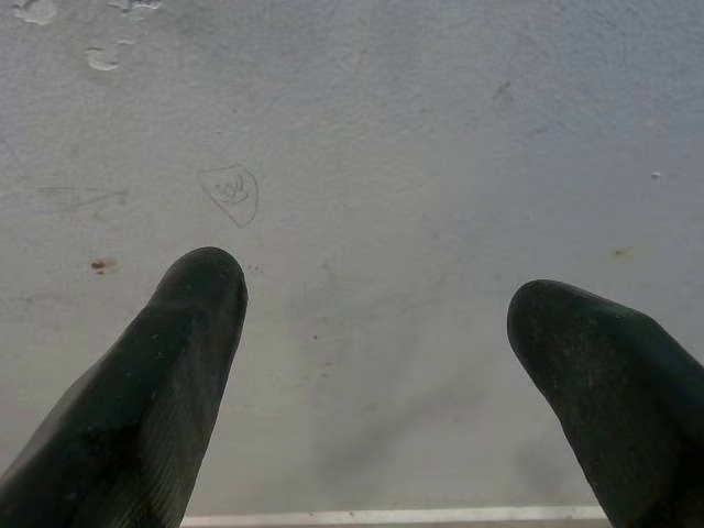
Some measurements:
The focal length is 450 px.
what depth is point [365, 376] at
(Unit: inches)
14.0 in
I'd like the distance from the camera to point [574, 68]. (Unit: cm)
19.1 cm
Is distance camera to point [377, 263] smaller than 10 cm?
nope
